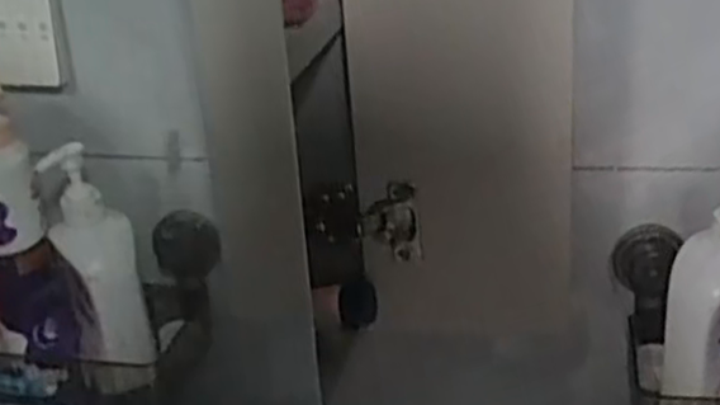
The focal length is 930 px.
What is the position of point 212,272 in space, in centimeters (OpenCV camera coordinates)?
(-12.0, 5.7, 77.0)

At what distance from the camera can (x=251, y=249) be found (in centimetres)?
75.3

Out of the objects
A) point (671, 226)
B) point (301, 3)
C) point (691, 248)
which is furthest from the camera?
point (671, 226)

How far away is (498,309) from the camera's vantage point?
2.259 feet

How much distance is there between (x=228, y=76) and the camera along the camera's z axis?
585 mm

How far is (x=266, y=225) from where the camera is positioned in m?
0.736

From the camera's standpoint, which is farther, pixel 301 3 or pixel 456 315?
pixel 456 315

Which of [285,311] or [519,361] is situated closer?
[519,361]

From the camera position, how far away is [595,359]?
2.398ft

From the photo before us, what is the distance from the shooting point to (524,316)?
69.6 cm

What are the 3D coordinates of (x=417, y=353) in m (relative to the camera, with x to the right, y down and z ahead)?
(0.044, 0.114, 0.702)

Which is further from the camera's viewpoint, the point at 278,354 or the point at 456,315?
the point at 278,354

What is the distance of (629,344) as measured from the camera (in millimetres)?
728

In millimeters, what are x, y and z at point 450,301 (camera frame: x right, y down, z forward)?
(66, 72, 677)

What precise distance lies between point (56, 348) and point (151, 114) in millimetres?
213

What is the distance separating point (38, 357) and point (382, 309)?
275mm

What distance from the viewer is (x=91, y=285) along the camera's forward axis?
71.4 centimetres

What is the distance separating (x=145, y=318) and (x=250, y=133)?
184 millimetres

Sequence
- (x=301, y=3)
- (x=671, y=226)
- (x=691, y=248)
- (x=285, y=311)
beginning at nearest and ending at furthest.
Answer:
(x=301, y=3) → (x=691, y=248) → (x=671, y=226) → (x=285, y=311)

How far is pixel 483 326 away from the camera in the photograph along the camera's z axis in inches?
27.45

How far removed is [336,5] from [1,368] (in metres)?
0.397

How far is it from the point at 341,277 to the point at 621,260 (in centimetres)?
20.9

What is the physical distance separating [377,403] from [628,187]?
0.826 ft
